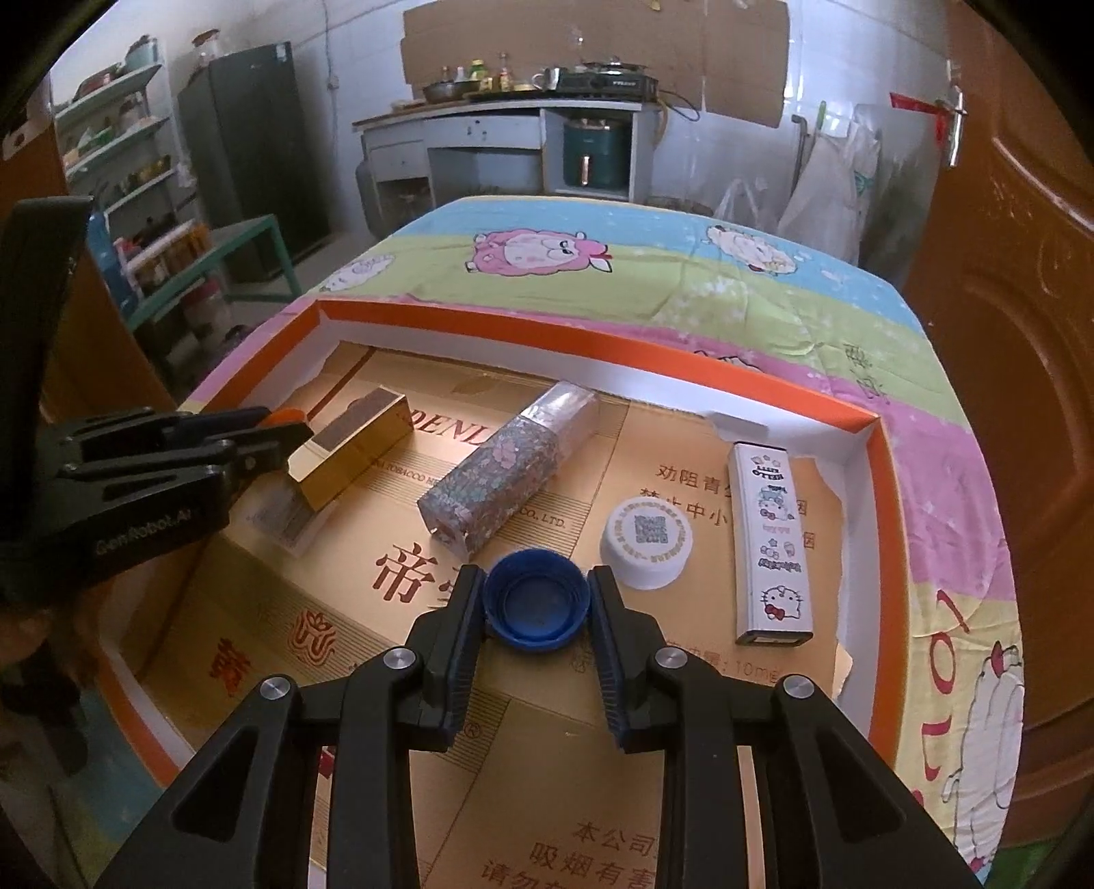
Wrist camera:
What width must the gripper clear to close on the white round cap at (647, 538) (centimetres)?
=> About 2.8 cm.
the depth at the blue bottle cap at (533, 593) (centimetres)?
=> About 12.5 cm.
